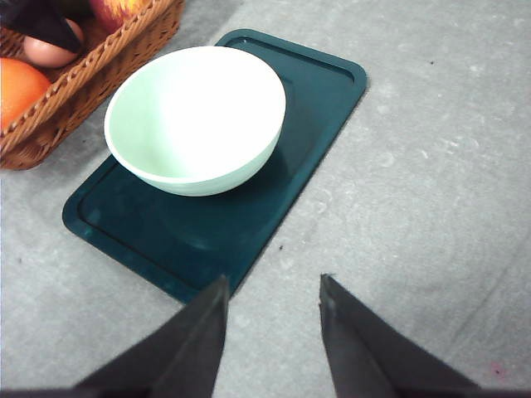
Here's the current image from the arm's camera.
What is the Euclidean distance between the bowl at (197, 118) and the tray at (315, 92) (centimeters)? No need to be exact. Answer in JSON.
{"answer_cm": 11}

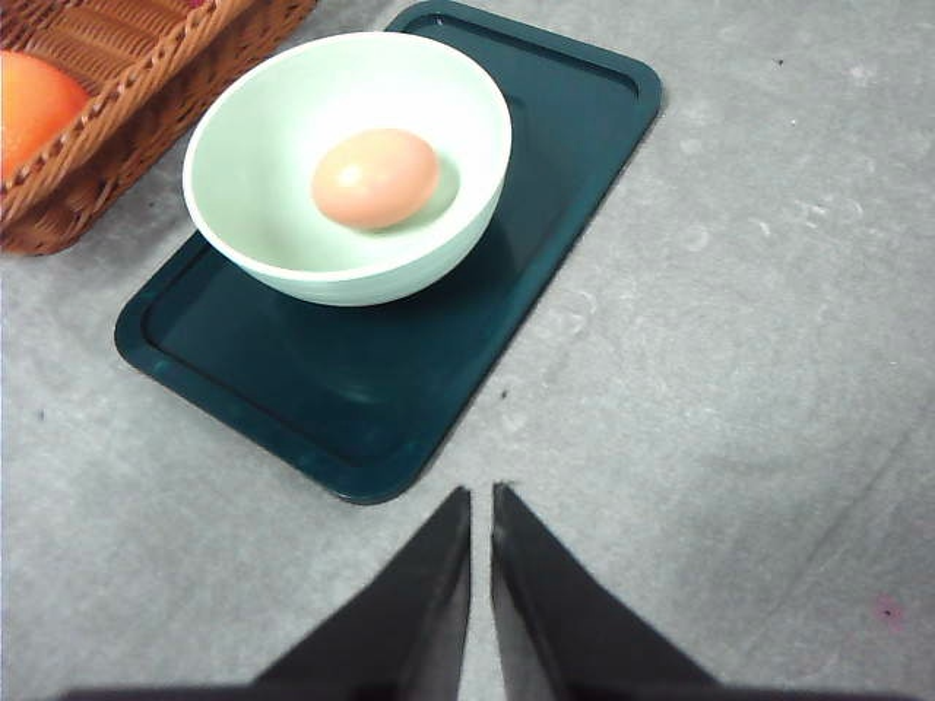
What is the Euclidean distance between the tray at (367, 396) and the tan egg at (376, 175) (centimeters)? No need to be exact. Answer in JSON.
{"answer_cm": 10}

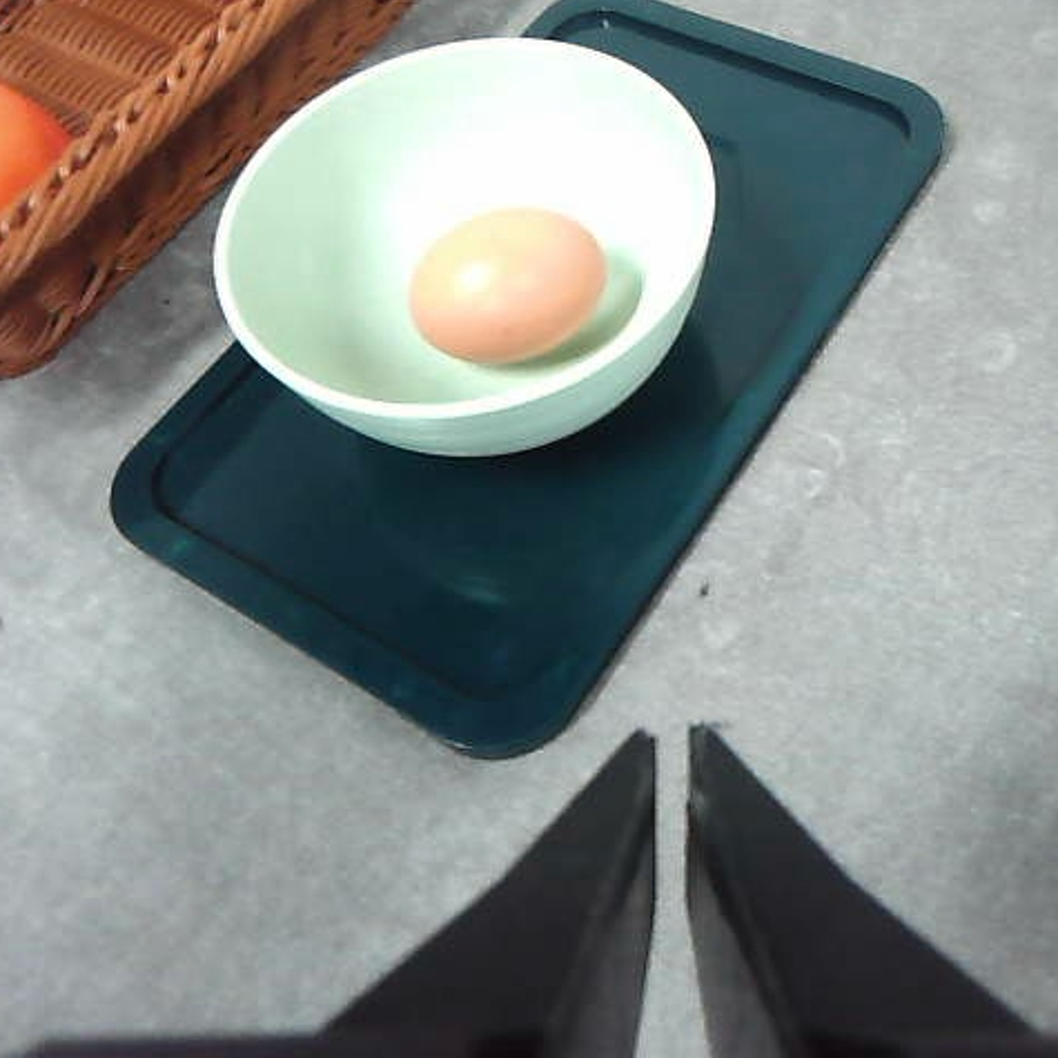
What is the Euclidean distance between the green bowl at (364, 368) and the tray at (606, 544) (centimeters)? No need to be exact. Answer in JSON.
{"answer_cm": 9}

